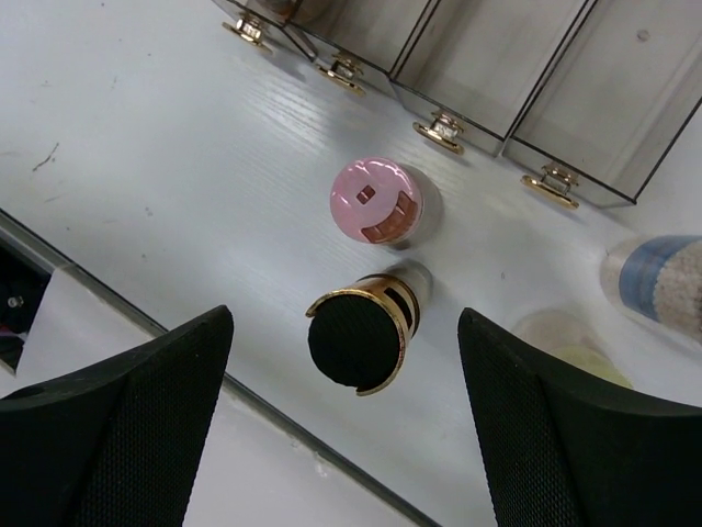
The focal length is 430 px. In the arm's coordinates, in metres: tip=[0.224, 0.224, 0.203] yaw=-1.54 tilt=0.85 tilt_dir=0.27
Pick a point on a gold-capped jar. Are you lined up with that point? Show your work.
Gold-capped jar: at (357, 344)
Where the gripper would land, going straight down: (357, 308)
Error right in the image ≈ 0.000 m
Error up in the image ≈ -0.014 m
Image right, in the arm's axes = (cos(yaw), sin(yaw)) = (cos(-1.54), sin(-1.54)) = (0.031, -1.000)
Image up, in the arm's axes = (-sin(yaw), cos(yaw)) = (1.000, 0.031)
Move = error right * image right + error up * image up = 0.000 * (0.031, -1.000) + (-0.014) * (1.000, 0.031) = (-0.014, 0.000) m
Target = tip + move = (0.224, 0.224) + (-0.014, 0.000) = (0.210, 0.224) m
Distance to move = sqrt((-0.014)^2 + 0.000^2) = 0.014 m
Lined up (within 0.02 m)? 0.014 < 0.02, so yes
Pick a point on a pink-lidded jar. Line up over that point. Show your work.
Pink-lidded jar: at (375, 200)
Where the gripper would land, going straight down: (357, 308)
Error right in the image ≈ -0.009 m (as if seen from straight overhead; perspective puts the point's pixel right of the landing spot)
Error up in the image ≈ 0.046 m
Image right, in the arm's axes = (cos(yaw), sin(yaw)) = (cos(-1.54), sin(-1.54)) = (0.031, -1.000)
Image up, in the arm's axes = (-sin(yaw), cos(yaw)) = (1.000, 0.031)
Move = error right * image right + error up * image up = -0.009 * (0.031, -1.000) + 0.046 * (1.000, 0.031) = (0.046, 0.010) m
Target = tip + move = (0.224, 0.224) + (0.046, 0.010) = (0.270, 0.234) m
Distance to move = sqrt(0.046^2 + 0.010^2) = 0.047 m
Lined up before the move (within 0.02 m)? 0.047 >= 0.02, so no
